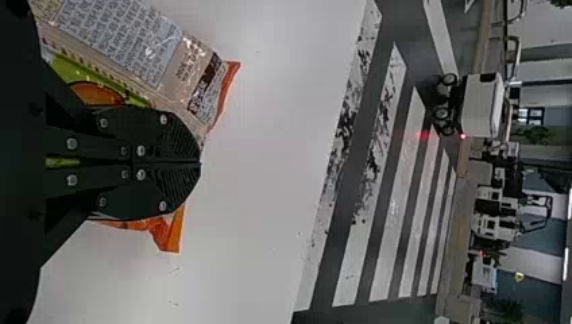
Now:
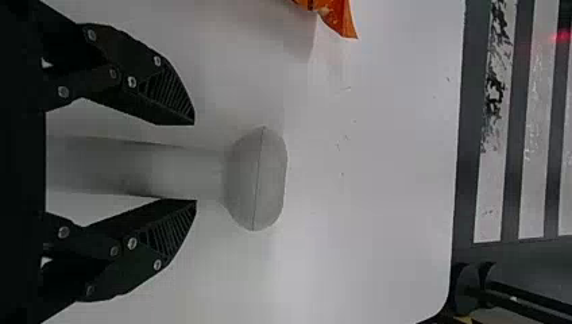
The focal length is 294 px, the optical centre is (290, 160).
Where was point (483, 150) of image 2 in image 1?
[354, 222]
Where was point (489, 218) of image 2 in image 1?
[348, 282]
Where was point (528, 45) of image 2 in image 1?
[400, 138]
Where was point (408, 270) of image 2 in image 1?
out of view
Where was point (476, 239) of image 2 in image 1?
[335, 303]
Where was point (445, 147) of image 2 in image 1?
[283, 301]
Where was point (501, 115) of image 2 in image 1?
[373, 193]
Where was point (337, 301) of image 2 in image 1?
out of view
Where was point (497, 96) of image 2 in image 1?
[372, 177]
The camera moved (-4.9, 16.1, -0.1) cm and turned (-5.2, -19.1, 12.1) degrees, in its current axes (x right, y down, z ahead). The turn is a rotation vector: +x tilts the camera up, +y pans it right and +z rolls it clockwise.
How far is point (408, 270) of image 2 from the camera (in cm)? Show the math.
Match in image 1: out of view, so can't triangulate
Depth by eye: about 35.6 cm
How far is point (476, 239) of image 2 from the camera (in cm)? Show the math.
Match in image 1: (335, 303)
Lens distortion: small
Corrected for the turn = (335, 303) rotated by (5.2, 19.1, -12.1) degrees = (471, 263)
Parallax in y = 263 - 239 = 24 px
Pixels from centre = 263 - 160 = 103 px
Depth = (focal length * move down - pixels from centre * move ahead) / parallax = (294 * 16.1 - 103 * (-0.1)) / 24 = (4733.4 - (-10.3)) / 24 = 4743.7 / 24 = 197.7 cm
